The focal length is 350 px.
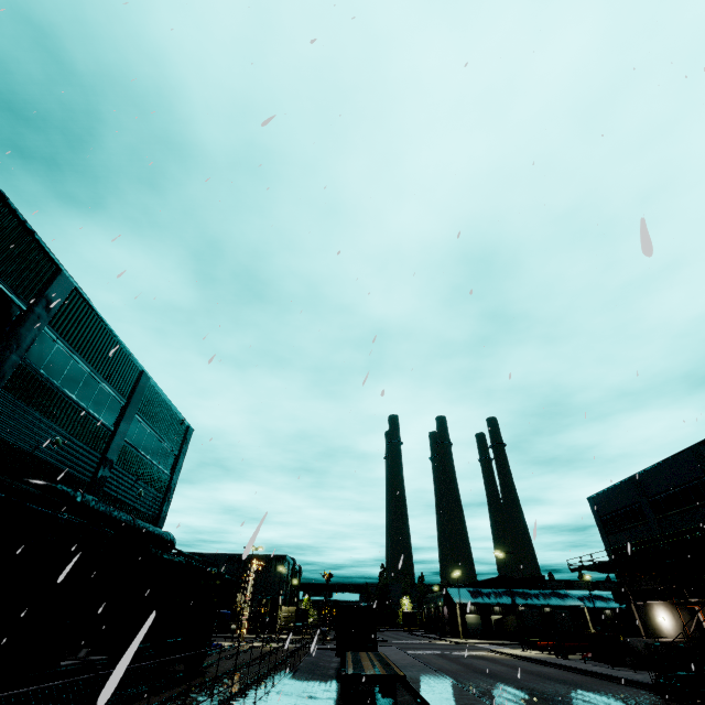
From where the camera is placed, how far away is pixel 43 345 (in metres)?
15.3

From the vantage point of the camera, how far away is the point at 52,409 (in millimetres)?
15672

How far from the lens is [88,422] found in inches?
703

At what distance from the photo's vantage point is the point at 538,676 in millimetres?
24250

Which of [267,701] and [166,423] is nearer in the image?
[267,701]

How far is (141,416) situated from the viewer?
22.3 meters

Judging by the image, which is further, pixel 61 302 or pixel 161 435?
pixel 161 435

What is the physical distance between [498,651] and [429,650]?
805 cm

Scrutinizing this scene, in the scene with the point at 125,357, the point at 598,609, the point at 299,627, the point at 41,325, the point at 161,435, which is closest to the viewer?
the point at 41,325

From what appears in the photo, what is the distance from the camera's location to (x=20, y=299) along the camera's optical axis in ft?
46.1

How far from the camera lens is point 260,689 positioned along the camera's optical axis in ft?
54.3

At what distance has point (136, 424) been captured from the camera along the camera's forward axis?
22000 millimetres

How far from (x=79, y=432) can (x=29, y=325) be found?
19.3 feet

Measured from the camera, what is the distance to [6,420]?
13586 mm

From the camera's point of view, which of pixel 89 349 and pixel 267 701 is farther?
pixel 89 349

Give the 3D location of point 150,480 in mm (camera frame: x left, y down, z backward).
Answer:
(13476, 8555, -23500)

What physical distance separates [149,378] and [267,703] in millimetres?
17947

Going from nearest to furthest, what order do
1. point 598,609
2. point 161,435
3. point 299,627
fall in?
point 161,435 < point 299,627 < point 598,609

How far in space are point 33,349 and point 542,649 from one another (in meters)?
55.4

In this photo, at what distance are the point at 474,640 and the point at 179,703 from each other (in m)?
65.9

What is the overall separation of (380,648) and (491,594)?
132 ft

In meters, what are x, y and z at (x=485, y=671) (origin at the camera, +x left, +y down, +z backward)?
(-9.90, 23.78, -26.28)

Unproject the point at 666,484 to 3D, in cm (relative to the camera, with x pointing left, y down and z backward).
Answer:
(-2883, 1207, -3231)
